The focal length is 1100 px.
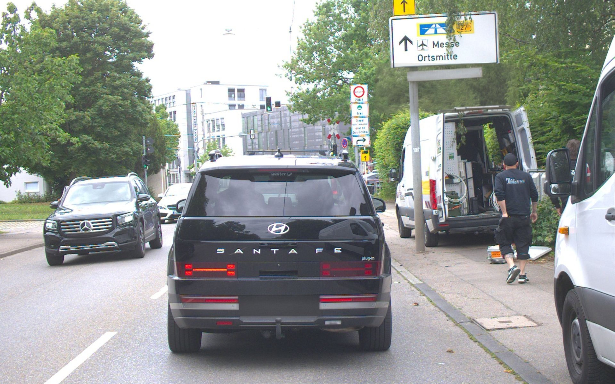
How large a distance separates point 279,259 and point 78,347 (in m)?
2.60

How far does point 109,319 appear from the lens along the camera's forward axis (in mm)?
11838

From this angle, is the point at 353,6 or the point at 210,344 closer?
the point at 210,344

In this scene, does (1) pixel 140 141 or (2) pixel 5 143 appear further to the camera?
(1) pixel 140 141

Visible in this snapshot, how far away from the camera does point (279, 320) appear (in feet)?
27.4

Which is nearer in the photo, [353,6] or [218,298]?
[218,298]

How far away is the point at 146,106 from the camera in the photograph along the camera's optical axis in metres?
57.4

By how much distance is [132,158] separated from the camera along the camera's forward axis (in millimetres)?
68480

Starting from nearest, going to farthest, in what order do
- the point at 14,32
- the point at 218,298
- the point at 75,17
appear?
the point at 218,298, the point at 14,32, the point at 75,17

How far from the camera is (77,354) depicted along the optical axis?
30.7 feet

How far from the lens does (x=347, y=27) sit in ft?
206

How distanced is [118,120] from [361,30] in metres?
13.7

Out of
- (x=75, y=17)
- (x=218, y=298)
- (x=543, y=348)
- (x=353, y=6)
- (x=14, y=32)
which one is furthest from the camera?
(x=353, y=6)

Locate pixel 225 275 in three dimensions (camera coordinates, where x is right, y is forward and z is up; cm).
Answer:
(-61, 838, -66)

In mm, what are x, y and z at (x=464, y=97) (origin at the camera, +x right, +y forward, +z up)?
(2958, 20437, 1674)

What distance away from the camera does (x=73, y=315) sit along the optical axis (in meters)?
12.3

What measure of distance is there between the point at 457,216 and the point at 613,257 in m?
13.5

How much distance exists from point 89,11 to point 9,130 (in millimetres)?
25524

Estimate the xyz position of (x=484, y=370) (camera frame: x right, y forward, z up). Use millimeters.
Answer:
(1412, 8655, -1432)

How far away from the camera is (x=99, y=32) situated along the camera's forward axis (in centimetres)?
5650

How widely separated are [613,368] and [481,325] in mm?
4362

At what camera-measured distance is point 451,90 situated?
806 inches

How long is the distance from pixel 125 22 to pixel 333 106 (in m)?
12.8
